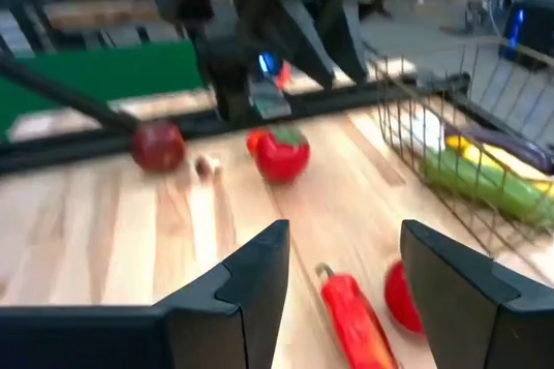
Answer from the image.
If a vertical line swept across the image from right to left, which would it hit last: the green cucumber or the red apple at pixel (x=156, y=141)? the red apple
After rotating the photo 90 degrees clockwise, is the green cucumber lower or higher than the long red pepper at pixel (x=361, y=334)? lower
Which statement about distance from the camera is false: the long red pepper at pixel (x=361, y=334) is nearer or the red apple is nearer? the red apple is nearer
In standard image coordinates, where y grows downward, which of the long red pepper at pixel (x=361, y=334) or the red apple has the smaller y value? the red apple
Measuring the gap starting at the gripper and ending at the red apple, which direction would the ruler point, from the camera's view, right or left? left
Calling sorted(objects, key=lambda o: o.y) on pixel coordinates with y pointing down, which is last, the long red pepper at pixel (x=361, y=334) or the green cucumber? the long red pepper
